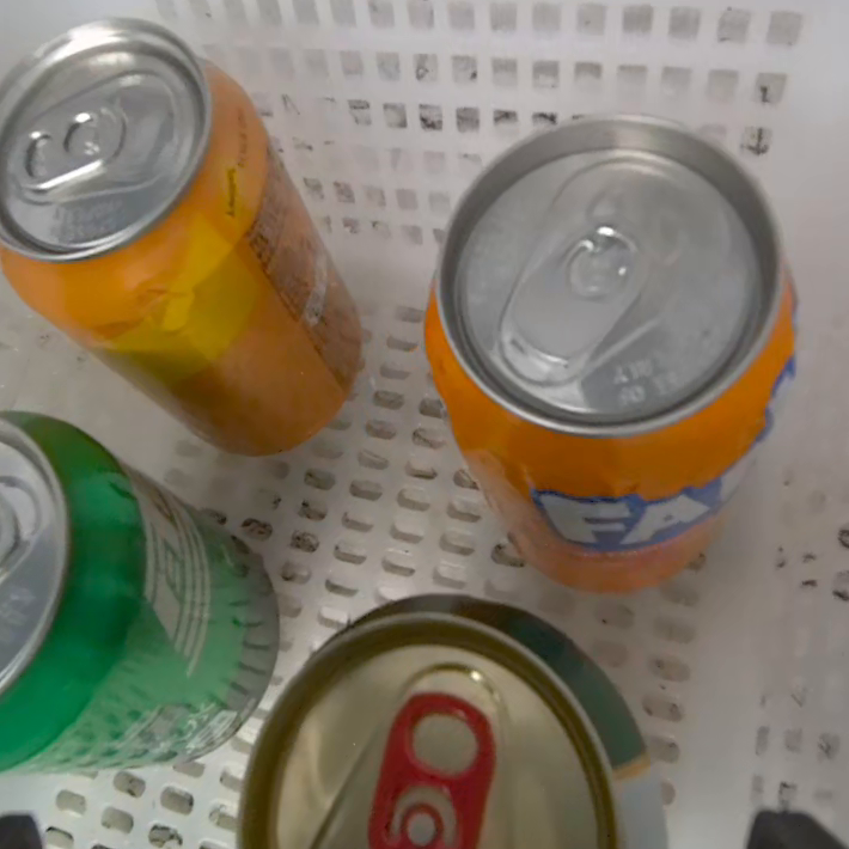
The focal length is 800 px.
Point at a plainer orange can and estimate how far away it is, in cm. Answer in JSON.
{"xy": [616, 294], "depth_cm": 12.6}
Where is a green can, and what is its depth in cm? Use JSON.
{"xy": [26, 614], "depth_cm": 13.1}
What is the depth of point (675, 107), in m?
0.196
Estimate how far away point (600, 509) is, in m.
0.136
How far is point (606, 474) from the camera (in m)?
0.126
